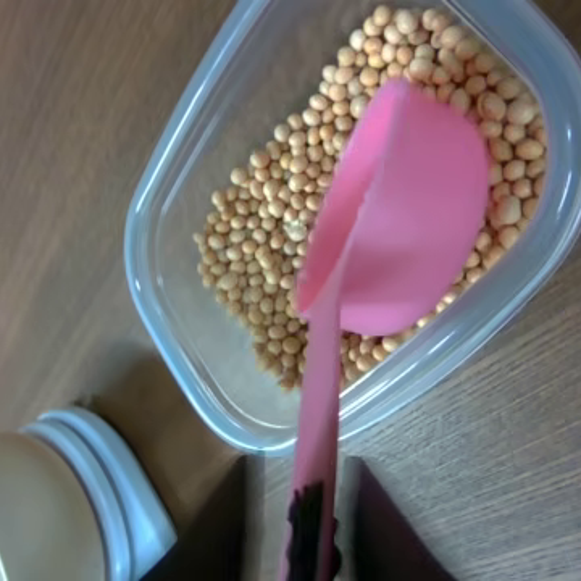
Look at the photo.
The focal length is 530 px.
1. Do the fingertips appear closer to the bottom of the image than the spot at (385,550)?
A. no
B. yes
A.
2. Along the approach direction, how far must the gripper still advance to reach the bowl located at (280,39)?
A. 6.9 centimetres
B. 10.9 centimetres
B.
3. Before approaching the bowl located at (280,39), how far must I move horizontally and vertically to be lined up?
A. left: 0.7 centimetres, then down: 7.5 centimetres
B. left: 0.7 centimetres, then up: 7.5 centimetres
B.
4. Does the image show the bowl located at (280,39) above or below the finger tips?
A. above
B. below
A.
